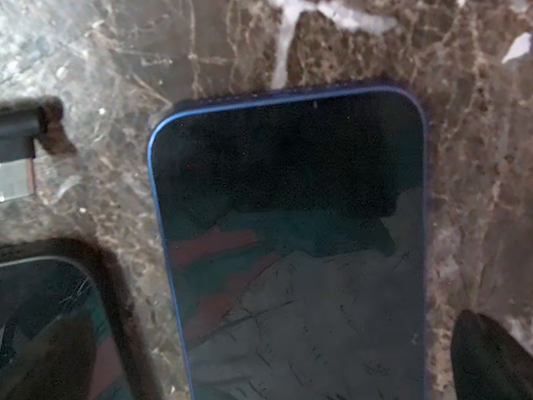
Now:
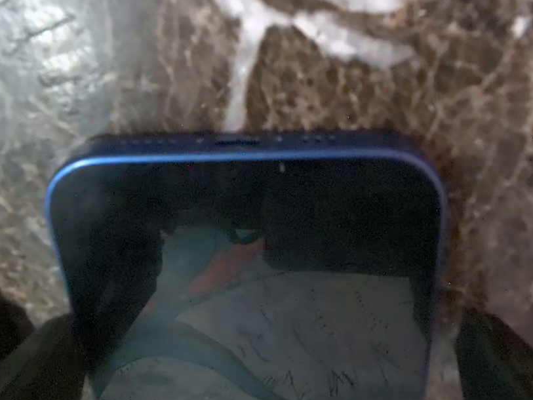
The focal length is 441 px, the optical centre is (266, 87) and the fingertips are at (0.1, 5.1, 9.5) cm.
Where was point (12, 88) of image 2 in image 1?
[121, 70]
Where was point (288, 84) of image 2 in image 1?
[315, 51]
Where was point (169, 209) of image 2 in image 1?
[236, 145]
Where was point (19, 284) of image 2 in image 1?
[113, 232]
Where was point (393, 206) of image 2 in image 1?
[392, 128]
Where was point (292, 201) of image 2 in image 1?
[321, 131]
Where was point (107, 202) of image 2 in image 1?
[193, 143]
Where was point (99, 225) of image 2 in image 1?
[186, 164]
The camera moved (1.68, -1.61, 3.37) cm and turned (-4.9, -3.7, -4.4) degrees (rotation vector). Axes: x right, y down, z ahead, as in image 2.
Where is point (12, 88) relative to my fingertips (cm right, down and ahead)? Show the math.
In image 1: (121, 70)
Lens distortion: small
Without the rotation = (121, 70) rotated by (4.9, 3.7, 4.4) degrees = (154, 23)
Parallax in x = 154 − 12 = 142 px
Pixels from centre = 154 − 266 = -112 px
Depth = (focal length × move right − pixels from centre × move ahead) / parallax = (441 × 1.68 − (-112) × 3.37) / 142 = (740.88 − (-377.44)) / 142 = 1118.32 / 142 = 7.9 cm
Right of the camera = (x − centre x) × depth / focal length = (12 − 266) × 7.9 / 441 = -4.6 cm
Down from the camera = (y − centre y) × depth / focal length = (88 − 87) × 7.9 / 441 = 0.0 cm
From the fingertips = (right, down, depth) − fingertips = (-4.6, 0.0, 7.9) − (0.1, 5.1, 9.5) = (-4.7, -5.1, -1.6) cm
Would the fingertips close on that exact spot? no
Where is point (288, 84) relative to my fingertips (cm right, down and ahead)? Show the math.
In image 1: (315, 51)
Lens distortion: small
Without the rotation = (315, 51) rotated by (4.9, 3.7, 4.4) degrees = (349, 17)
Parallax in y = 17 − 84 = -67 px
Pixels from centre = 17 − 87 = -70 px
Depth = (focal length × move down − pixels from centre × move ahead) / parallax = (441 × (-1.61) − (-70) × 3.37) / (-67) = (-710.01 − (-235.9)) / (-67) = -474.11 / (-67) = 7.1 cm
Right of the camera = (x − centre x) × depth / focal length = (288 − 266) × 7.1 / 441 = 0.4 cm
Down from the camera = (y − centre y) × depth / focal length = (84 − 87) × 7.1 / 441 = 0.0 cm
From the fingertips = (right, down, depth) − fingertips = (0.4, 0.0, 7.1) − (0.1, 5.1, 9.5) = (0.3, -5.1, -2.4) cm
Would the fingertips close on that exact spot? no
